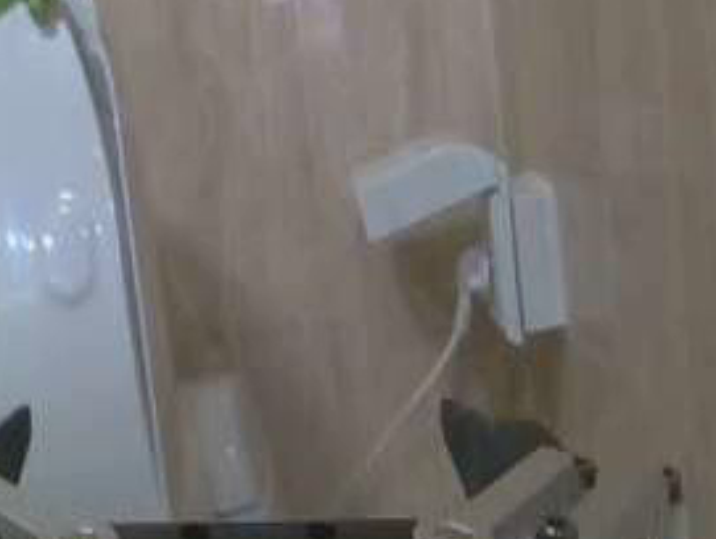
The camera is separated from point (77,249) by 47.2cm.
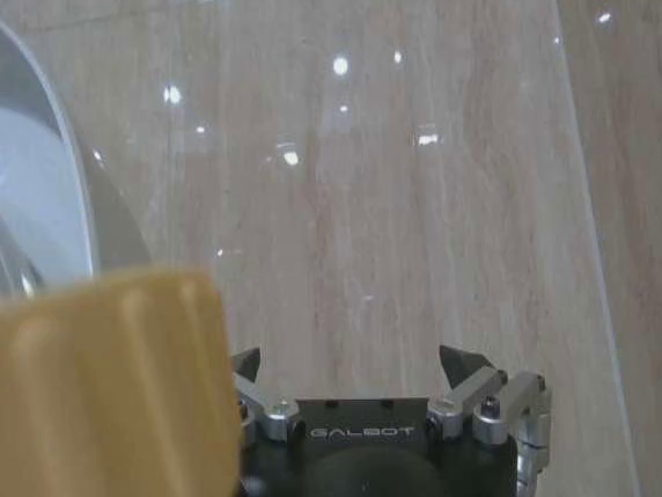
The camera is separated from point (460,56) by 43.3cm.
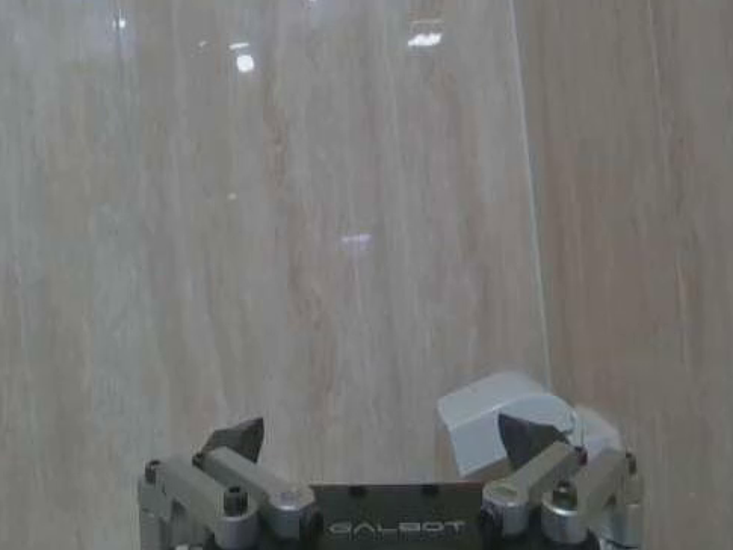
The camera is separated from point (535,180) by 58.1cm.
